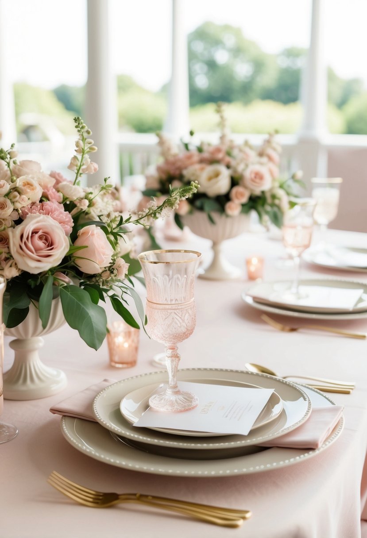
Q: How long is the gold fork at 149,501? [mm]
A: Roughly 203 mm.
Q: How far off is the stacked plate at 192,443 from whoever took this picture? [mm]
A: Roughly 990 mm.
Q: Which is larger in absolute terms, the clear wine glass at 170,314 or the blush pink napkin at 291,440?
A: The blush pink napkin.
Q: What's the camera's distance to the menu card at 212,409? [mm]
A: Roughly 1071 mm.
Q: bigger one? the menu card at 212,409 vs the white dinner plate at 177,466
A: The white dinner plate.
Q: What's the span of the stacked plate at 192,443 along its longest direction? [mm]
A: Roughly 304 mm.
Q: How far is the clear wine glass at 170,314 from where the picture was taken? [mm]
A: Roughly 1090 mm.
